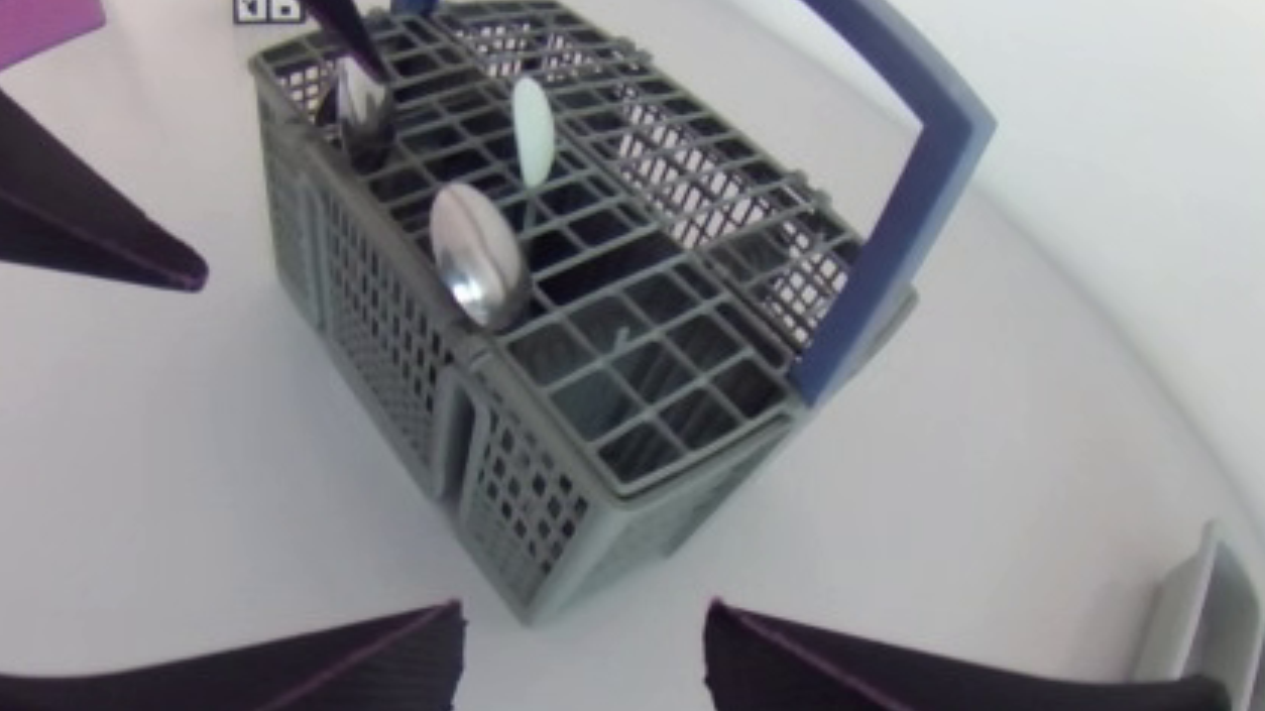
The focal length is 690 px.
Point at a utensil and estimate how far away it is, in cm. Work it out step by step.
Pixel: (476, 246)
Edge pixels: (440, 274), (516, 236)
Size in the image = sqrt((516 - 440)^2 + (274 - 236)^2) = 85 px
True size: about 2.1 cm
Distance from the camera = focal length * true size / size in the image = 690 * 2.1 / 85 = 17.0 cm
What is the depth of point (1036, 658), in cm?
29.7
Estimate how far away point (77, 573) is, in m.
0.209
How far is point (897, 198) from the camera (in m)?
0.120
